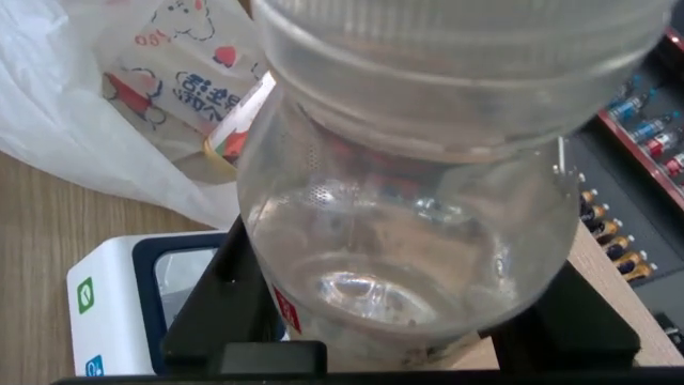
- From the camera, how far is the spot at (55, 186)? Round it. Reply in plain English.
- From the viewpoint of this photo, the spot at (55, 186) is 24 centimeters away.
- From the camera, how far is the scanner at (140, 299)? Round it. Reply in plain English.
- From the viewpoint of this photo, the scanner at (140, 299) is 19 centimeters away.
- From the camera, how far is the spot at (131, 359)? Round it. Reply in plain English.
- From the viewpoint of this photo, the spot at (131, 359) is 17 centimeters away.
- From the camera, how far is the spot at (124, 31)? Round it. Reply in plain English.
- From the viewpoint of this photo, the spot at (124, 31) is 30 centimeters away.
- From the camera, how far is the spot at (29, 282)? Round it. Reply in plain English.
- From the viewpoint of this photo, the spot at (29, 282) is 20 centimeters away.
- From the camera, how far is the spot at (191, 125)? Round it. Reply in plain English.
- From the viewpoint of this photo, the spot at (191, 125) is 38 centimeters away.
